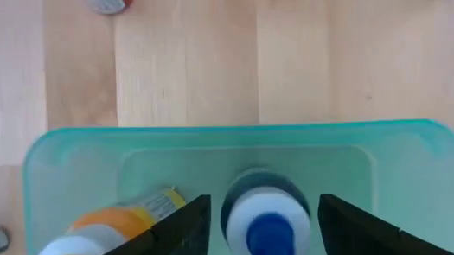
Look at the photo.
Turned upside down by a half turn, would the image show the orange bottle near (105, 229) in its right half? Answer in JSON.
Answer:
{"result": "yes"}
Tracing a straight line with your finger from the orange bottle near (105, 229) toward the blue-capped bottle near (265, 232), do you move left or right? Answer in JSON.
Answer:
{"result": "right"}
